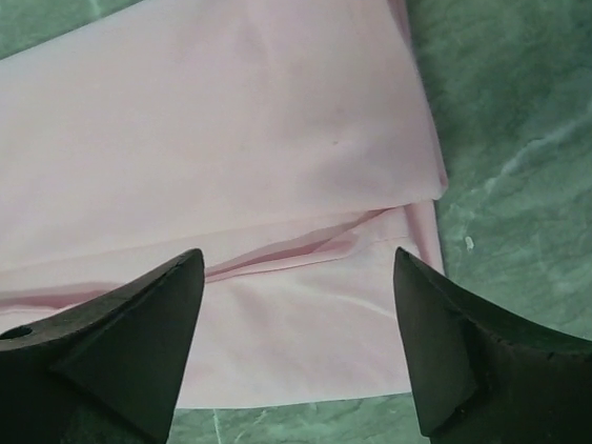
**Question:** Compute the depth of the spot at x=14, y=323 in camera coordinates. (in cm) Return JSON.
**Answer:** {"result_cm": 30.9}

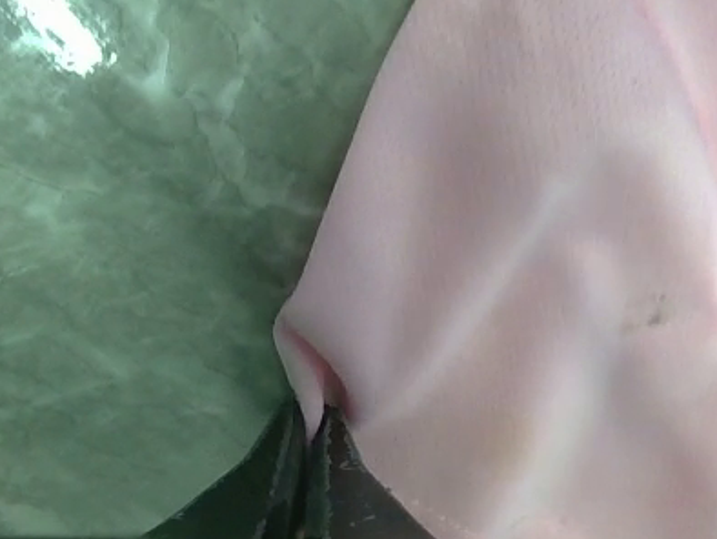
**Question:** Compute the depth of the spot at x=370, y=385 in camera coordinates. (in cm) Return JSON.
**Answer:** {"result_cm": 14.2}

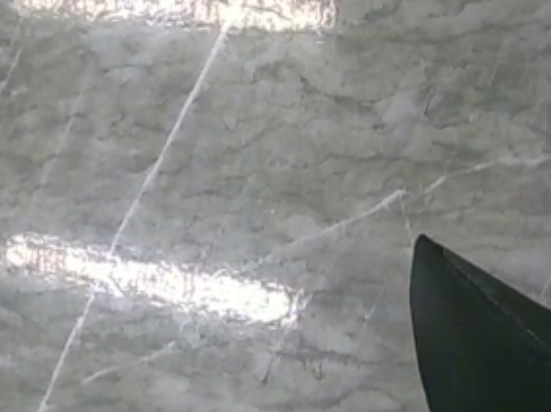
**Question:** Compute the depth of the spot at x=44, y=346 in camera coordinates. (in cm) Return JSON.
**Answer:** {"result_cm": 31.6}

